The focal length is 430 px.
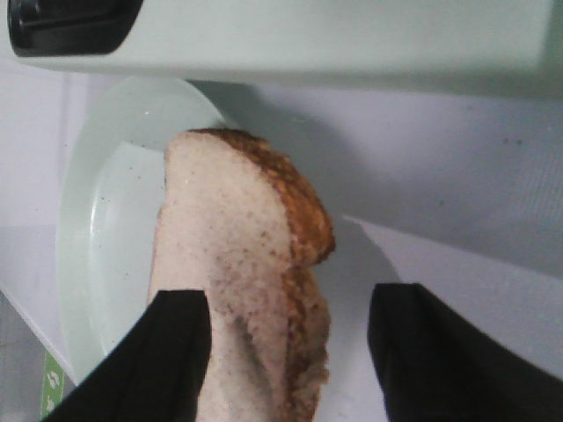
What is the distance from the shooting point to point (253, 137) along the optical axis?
149 mm

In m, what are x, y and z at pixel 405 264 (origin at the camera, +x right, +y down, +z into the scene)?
(0.039, 0.020, 0.134)

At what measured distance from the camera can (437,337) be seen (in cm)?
9.0

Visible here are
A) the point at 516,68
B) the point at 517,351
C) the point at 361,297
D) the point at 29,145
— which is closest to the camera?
the point at 516,68

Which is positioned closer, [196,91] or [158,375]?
[158,375]

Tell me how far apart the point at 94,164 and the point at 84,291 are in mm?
79

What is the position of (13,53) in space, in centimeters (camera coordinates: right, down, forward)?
(-12.9, -7.2, 21.2)

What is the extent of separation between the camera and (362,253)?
14.4cm

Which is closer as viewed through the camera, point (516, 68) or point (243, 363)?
point (516, 68)

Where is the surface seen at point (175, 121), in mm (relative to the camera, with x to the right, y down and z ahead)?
(-48, -37, 202)

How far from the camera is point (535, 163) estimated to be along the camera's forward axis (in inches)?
4.37

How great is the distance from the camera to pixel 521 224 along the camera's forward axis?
113mm

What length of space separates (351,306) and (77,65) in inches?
5.40

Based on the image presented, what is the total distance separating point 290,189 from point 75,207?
0.613 ft

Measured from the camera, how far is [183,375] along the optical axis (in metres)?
0.09

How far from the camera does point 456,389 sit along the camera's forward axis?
0.08 m

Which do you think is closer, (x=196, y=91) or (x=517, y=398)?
(x=517, y=398)

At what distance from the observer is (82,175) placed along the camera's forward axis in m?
0.26

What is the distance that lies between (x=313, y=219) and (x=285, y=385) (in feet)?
0.15

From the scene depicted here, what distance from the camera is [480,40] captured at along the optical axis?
6.4 centimetres

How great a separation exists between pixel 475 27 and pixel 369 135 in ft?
0.26

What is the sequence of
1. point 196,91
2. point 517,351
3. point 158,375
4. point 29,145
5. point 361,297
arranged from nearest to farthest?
point 158,375, point 517,351, point 361,297, point 196,91, point 29,145

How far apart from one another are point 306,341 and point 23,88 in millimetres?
369
